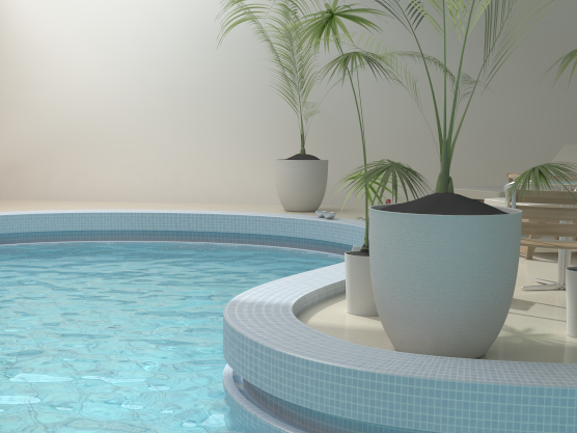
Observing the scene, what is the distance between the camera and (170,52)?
492 inches

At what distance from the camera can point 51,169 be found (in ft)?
41.8

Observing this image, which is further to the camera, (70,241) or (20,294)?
(70,241)

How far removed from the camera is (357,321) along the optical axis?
4862 millimetres

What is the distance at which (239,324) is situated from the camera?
432 centimetres

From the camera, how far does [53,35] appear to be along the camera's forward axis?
12.6 meters

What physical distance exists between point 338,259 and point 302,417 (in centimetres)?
529

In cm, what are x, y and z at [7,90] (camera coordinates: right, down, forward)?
(-396, -178, 1270)

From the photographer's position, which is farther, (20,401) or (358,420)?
(20,401)

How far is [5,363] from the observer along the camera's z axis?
4781 mm

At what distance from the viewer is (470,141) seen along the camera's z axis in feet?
40.5

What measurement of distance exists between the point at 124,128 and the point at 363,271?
27.1 feet

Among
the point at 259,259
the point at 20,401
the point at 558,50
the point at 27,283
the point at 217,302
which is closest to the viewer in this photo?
the point at 20,401

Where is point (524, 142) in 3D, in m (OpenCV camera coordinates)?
(3.03, -0.95, 12.28)

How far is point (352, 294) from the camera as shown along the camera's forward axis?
5.03m

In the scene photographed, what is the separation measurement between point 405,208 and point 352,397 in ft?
3.21

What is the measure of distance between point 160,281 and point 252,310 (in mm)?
3030

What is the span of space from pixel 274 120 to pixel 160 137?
1590 mm

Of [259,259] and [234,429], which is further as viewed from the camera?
[259,259]

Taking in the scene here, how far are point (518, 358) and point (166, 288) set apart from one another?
145 inches

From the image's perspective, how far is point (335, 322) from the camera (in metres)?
4.82

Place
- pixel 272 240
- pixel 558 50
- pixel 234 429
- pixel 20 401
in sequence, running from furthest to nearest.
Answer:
pixel 558 50 → pixel 272 240 → pixel 20 401 → pixel 234 429

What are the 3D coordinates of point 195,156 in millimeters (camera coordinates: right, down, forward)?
(-1277, -827, 12596)
